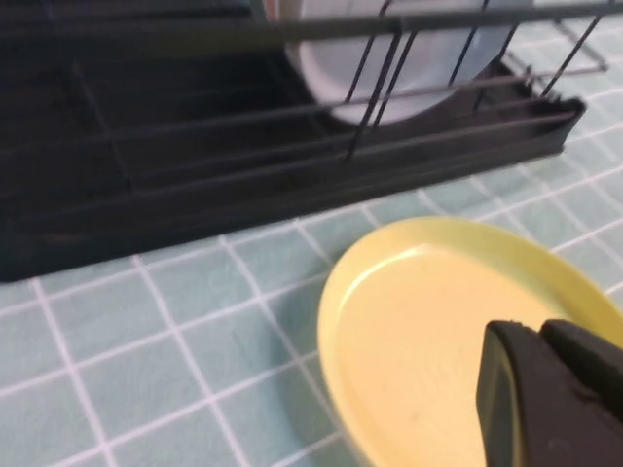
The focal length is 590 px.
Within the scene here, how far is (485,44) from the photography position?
41.0cm

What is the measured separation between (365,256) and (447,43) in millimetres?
171

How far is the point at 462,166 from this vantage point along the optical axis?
0.411 m

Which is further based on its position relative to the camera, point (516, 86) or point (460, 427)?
point (516, 86)

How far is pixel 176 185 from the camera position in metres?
0.351

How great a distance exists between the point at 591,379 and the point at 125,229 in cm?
26.6

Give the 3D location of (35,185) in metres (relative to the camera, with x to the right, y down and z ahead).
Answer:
(-0.149, -0.031, 0.328)

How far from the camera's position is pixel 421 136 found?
430 millimetres

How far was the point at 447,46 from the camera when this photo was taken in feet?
1.334

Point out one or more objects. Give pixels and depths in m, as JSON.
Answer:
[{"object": "rack", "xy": [147, 186], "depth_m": 0.348}]

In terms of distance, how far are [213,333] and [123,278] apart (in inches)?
2.25

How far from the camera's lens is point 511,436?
7.1 cm

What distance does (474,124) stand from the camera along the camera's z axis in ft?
1.477

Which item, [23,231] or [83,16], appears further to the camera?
[83,16]

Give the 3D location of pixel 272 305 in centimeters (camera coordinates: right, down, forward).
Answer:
(-1.8, 3.5, 31.7)

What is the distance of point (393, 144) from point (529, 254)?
0.112 m

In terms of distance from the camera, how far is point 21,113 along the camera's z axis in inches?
14.36
